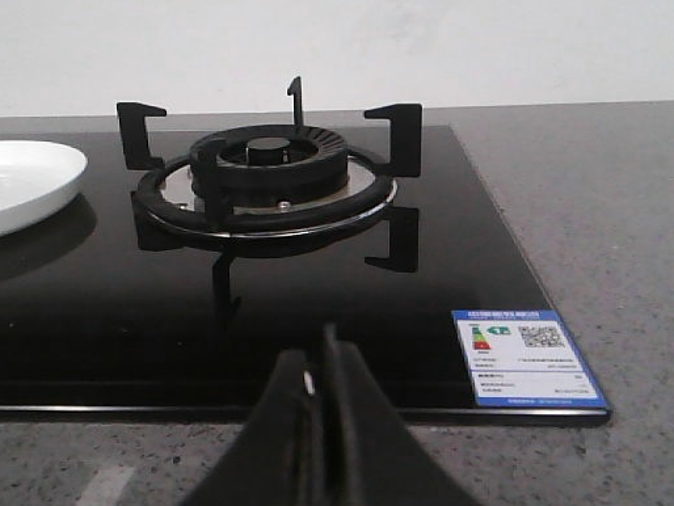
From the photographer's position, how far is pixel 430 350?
0.273 m

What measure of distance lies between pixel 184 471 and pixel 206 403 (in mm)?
31

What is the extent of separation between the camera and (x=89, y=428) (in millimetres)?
239

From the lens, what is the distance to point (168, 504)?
208mm

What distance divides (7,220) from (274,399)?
0.340 m

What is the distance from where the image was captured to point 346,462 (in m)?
0.074

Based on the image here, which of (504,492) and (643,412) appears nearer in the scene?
(504,492)

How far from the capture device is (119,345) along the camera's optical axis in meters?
0.282

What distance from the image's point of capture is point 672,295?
0.324 metres

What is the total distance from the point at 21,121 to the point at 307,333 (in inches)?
22.04

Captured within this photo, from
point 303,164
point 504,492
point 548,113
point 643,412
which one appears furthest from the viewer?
point 548,113

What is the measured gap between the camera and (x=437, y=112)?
2.249 feet

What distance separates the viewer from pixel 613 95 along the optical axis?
711 millimetres

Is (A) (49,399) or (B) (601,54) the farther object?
(B) (601,54)

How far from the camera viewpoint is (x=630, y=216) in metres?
0.413

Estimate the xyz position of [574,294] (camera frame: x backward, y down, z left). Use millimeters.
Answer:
(-326, 20, -117)

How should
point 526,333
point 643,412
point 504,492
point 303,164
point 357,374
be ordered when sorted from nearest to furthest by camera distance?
point 357,374 → point 504,492 → point 643,412 → point 526,333 → point 303,164

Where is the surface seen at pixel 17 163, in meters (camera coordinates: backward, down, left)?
(-0.493, -0.070, 0.249)

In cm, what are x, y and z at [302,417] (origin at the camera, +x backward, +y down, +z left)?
(-8.8, 2.2, 0.5)

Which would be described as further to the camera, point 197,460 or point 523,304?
point 523,304

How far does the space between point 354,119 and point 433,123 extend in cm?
8.1

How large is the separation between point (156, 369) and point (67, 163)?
0.264m

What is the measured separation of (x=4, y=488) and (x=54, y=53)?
1.967 feet
